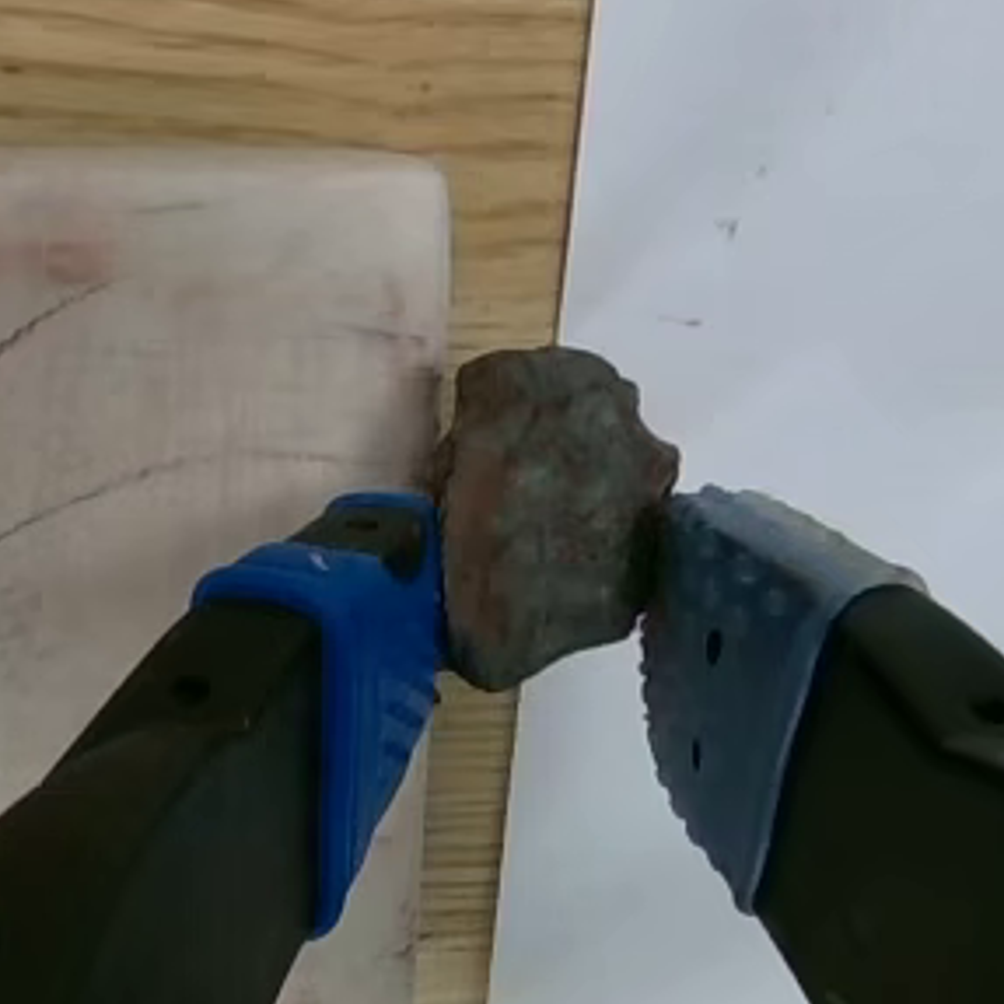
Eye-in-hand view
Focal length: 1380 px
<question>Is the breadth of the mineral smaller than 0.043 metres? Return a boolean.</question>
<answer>True</answer>
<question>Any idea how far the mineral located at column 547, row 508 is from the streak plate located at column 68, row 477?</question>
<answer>0.043 metres</answer>
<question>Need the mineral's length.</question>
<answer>0.030 metres</answer>
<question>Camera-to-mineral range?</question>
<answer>0.126 metres</answer>
